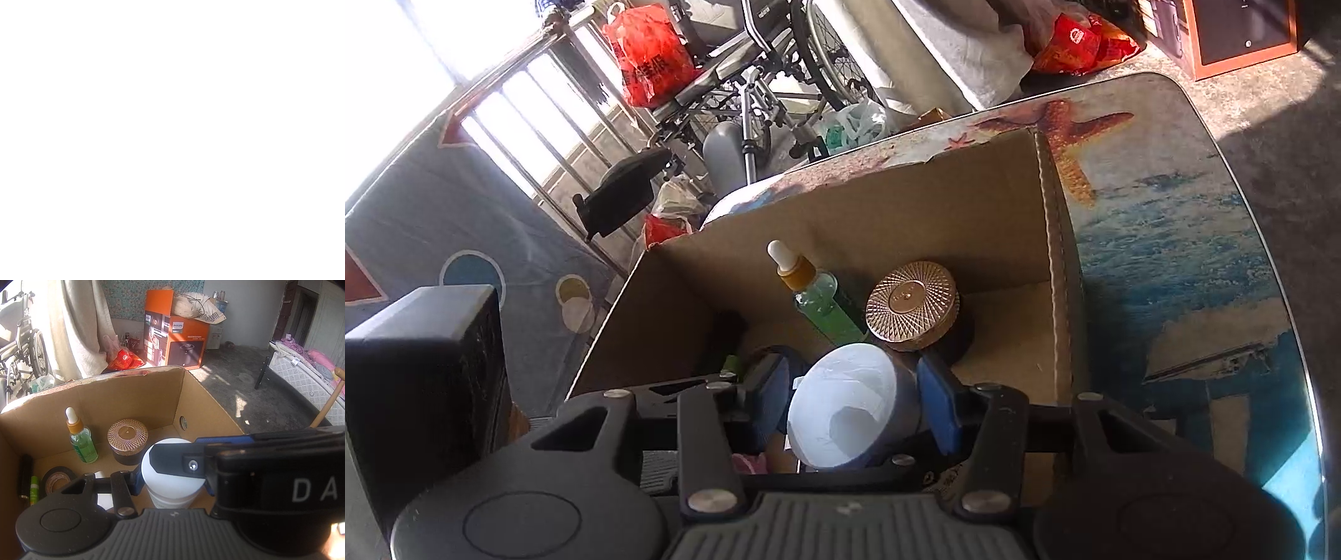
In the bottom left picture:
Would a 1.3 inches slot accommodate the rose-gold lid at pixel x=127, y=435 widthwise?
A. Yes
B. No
B
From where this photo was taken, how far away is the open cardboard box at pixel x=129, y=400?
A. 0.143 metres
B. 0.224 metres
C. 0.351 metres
B
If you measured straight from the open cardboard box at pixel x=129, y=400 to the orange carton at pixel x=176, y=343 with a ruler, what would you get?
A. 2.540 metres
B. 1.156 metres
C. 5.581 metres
B
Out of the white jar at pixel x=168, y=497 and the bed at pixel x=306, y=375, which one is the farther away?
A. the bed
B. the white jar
A
